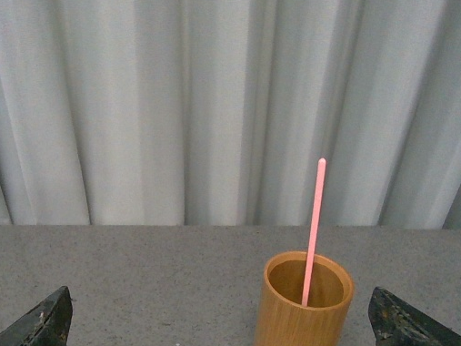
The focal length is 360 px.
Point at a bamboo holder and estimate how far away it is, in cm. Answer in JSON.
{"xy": [295, 337], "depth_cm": 32.4}
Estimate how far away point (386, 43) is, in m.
0.523
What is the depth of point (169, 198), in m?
0.633
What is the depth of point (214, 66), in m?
0.534
